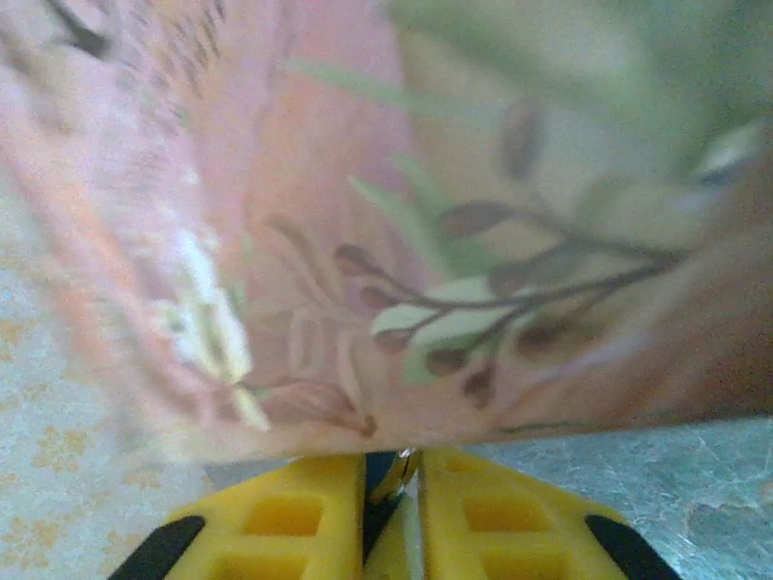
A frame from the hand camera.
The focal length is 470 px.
the blue padlock @ x=379, y=467 from gripper fingertips:
0.011 m
